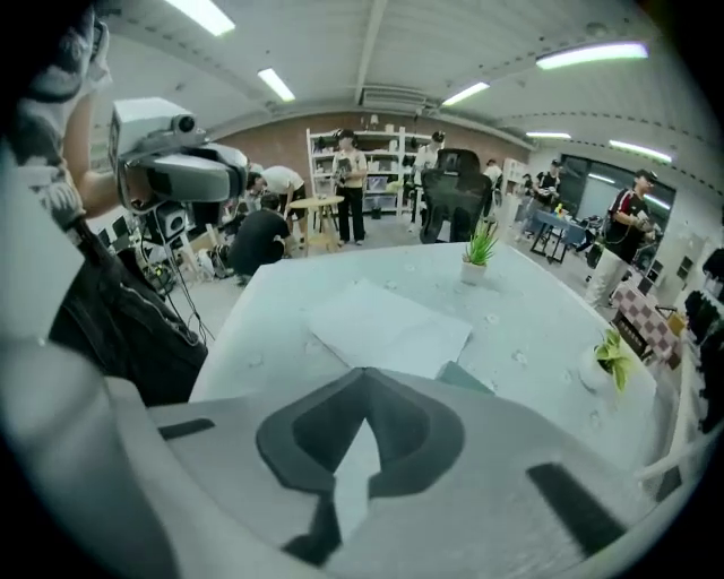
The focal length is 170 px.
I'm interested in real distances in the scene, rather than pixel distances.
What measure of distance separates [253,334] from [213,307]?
78.34 inches

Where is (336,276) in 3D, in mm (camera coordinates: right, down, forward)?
(-59, -19, 361)

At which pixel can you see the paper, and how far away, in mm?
(389,328), 240 mm

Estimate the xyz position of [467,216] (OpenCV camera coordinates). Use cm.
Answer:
(78.0, -51.7, 111.4)

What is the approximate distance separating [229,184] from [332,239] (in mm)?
2152

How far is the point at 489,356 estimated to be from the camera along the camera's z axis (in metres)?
0.187

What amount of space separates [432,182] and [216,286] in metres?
2.671

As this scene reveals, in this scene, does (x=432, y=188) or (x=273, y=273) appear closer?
(x=273, y=273)

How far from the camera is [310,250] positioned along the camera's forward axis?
235.8 cm

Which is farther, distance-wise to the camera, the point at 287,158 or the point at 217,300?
the point at 287,158

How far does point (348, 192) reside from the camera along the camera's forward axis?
2.184 meters

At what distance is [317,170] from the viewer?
138.64 inches

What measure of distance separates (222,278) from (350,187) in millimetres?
2178

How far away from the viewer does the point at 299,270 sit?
1.268ft

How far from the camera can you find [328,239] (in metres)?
2.149

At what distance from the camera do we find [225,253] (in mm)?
1899

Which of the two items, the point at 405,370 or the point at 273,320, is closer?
the point at 405,370

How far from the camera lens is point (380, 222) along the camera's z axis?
3629mm
